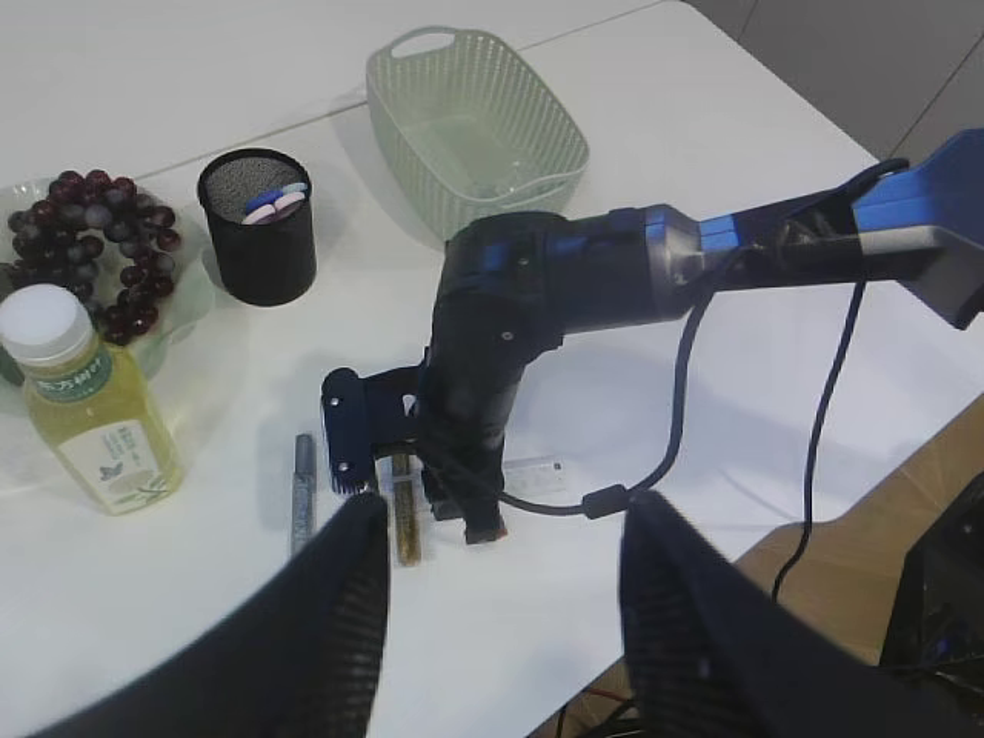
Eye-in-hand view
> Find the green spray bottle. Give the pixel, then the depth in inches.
I can't answer that: there isn't a green spray bottle in the photo.
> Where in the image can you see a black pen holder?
(259,229)
